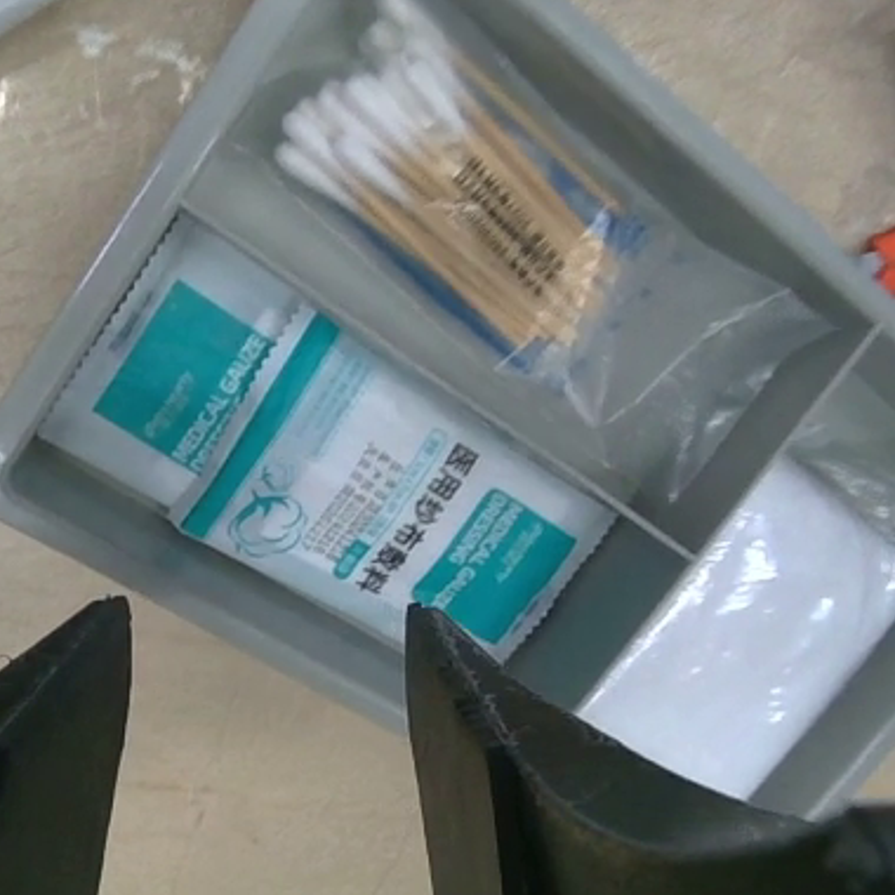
Query: Is the gripper's aim off the gauze dressing packet @ [356, 488] by no more than 0.03 m? Yes or no?
Result: no
Query: Check: the grey divided tray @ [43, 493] lies to the left of the end effector? Yes or no?
Result: yes
Query: How much does the wrist need to advance for the fingertips to be even with the grey divided tray?
Result: around 0.042 m
Query: If the end effector travels 0.02 m straight along where it's pointed, does it stop short of the gauze dressing packet @ [356, 488]? Yes or no?
Result: yes
